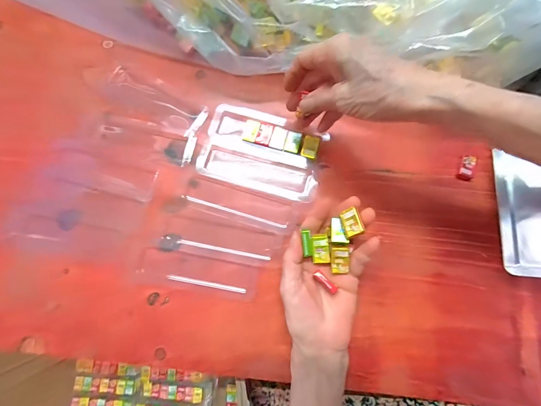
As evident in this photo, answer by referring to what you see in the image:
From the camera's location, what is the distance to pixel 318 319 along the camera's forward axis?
24.5cm

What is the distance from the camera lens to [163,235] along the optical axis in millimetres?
301

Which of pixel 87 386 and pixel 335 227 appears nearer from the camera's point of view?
pixel 335 227

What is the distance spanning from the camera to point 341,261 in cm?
25.3

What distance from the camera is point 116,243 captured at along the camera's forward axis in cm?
30.4

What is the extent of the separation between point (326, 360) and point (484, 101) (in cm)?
23.3

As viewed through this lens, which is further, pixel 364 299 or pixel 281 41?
pixel 281 41

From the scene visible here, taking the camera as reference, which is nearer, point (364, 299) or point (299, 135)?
point (364, 299)

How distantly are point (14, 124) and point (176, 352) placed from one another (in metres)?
0.339

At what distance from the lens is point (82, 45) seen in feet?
1.178

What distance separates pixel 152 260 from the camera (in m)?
0.299

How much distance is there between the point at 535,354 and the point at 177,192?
40.7cm

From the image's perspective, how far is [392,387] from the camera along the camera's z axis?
0.272 metres

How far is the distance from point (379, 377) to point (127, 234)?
30.7 centimetres

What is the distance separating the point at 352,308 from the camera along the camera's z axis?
256mm

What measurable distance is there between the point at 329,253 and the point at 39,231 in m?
0.328

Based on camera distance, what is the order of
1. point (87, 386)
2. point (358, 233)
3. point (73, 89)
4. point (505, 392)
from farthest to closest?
point (87, 386) → point (73, 89) → point (505, 392) → point (358, 233)

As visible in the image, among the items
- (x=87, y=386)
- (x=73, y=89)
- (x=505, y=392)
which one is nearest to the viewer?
(x=505, y=392)

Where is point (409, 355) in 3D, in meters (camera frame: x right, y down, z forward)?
(0.144, 0.158, 0.280)

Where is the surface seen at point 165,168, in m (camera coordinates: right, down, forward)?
(-0.124, -0.041, 0.318)

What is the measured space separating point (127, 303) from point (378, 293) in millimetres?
270

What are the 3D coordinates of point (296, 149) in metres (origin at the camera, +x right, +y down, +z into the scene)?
(0.030, -0.062, 0.314)

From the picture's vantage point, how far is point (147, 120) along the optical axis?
1.078 ft
